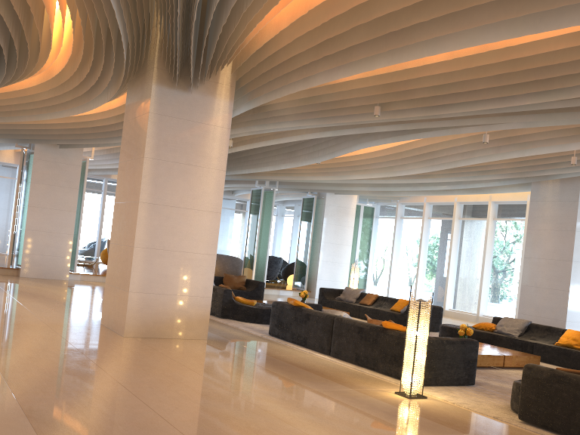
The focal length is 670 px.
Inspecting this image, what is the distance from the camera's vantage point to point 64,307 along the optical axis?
11.8 m

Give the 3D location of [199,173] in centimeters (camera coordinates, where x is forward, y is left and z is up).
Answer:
(970, 130, 64)

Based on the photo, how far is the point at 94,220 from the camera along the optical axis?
26.0 metres

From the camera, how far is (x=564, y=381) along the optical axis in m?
6.07

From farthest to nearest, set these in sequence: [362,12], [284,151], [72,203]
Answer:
[72,203], [284,151], [362,12]

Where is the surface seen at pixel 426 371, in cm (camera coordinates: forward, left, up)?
(780, -160, -181)

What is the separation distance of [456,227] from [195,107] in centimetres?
1267

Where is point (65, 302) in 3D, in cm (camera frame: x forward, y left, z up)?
(1265, 427, -162)

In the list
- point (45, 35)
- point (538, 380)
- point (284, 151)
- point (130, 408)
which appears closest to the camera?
point (130, 408)

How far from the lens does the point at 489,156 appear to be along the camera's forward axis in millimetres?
12568

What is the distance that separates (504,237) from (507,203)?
37.7 inches

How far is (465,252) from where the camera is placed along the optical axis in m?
20.1

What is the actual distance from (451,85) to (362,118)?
1.79m

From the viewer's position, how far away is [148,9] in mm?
8049

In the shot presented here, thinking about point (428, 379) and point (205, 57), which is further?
point (205, 57)

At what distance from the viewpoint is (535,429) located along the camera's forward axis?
6208 millimetres

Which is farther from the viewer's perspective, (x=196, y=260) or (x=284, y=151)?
(x=284, y=151)

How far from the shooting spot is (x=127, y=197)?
32.0ft

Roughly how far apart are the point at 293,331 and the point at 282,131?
4.25 meters

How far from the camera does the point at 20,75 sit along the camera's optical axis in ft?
35.6

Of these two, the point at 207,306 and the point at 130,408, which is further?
the point at 207,306

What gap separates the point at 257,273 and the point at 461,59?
14.5 metres

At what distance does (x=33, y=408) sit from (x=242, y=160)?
13.6m
